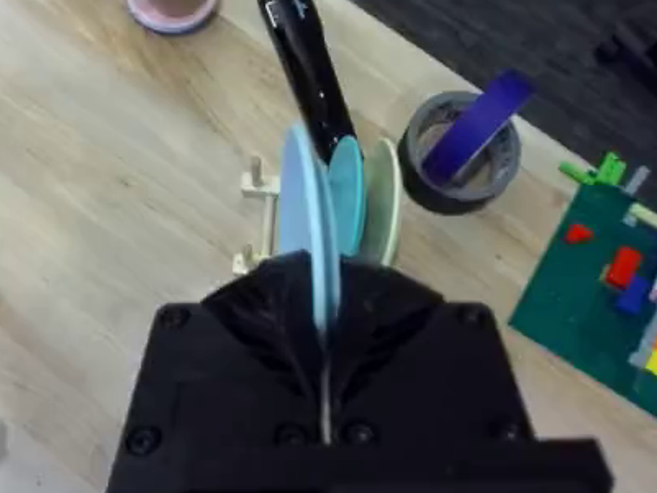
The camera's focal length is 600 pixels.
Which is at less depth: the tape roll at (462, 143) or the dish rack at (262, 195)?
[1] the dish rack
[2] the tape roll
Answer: [2]
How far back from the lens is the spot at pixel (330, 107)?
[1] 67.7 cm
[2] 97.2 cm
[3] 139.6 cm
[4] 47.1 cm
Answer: [4]
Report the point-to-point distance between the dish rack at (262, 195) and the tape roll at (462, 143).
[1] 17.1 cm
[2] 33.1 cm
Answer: [1]
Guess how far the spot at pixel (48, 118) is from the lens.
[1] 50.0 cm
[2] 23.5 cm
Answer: [1]
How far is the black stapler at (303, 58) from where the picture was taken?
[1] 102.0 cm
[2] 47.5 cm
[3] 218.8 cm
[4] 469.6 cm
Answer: [2]
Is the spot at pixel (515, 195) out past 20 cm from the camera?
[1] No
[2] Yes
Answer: [2]
